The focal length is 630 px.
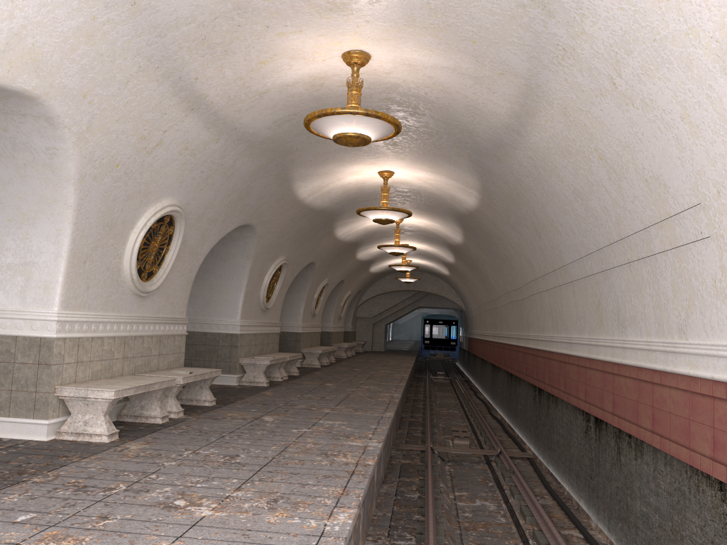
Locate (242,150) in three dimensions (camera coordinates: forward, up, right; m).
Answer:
(8.18, 1.59, -1.57)

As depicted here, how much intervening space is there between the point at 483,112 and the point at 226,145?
3124 millimetres

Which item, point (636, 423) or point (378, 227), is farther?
point (378, 227)

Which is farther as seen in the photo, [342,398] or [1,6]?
[342,398]

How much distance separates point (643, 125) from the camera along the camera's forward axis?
4.65 meters

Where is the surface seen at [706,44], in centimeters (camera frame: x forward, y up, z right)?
(349, 126, 190)

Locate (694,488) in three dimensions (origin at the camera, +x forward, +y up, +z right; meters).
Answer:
(4.93, -1.69, 2.59)

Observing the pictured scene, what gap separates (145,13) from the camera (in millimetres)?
4897

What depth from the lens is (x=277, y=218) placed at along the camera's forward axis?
11.5 m

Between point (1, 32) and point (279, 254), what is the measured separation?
30.3 feet

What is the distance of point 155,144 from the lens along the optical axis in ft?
21.6

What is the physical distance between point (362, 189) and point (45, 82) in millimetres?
8152

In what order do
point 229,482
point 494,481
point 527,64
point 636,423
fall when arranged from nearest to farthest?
point 229,482 < point 527,64 < point 636,423 < point 494,481

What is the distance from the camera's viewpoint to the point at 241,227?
10.9 meters

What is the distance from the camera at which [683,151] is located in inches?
170

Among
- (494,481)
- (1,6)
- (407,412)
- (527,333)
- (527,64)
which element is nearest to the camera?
(1,6)

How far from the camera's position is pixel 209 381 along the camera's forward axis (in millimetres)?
8944

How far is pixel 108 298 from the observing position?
7.02 metres

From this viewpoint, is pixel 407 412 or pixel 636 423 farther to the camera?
pixel 407 412

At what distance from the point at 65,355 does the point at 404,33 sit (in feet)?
14.9

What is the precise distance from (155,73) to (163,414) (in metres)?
3.85

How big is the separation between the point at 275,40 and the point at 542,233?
4.91m

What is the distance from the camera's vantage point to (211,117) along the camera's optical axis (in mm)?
6946
